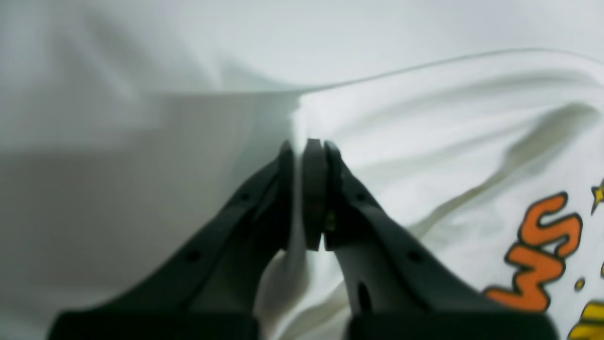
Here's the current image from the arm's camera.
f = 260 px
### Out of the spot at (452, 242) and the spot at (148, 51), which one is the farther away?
the spot at (452, 242)

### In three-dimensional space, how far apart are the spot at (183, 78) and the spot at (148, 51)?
1.9 cm

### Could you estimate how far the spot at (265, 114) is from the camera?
13.5 cm

